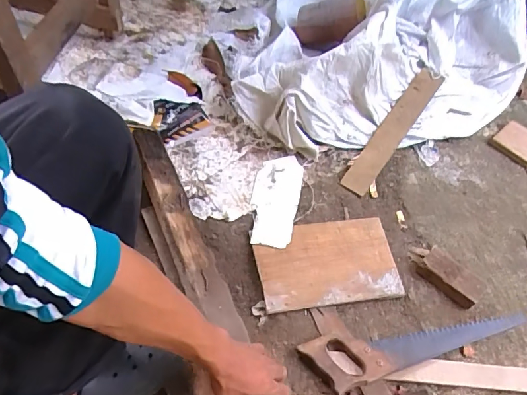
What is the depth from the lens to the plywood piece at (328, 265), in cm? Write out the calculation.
Opposite edges: (258, 272), (392, 255)
Actual size across the line of sight ≈ 26.2 cm
Size in pixels = √((392 - 258)² + (272 - 255)²) = 135 px
Focal length ≈ 430 px
Distance = focal length · actual size / size in pixels = 430 · 26.2 / 135 = 83.5 cm
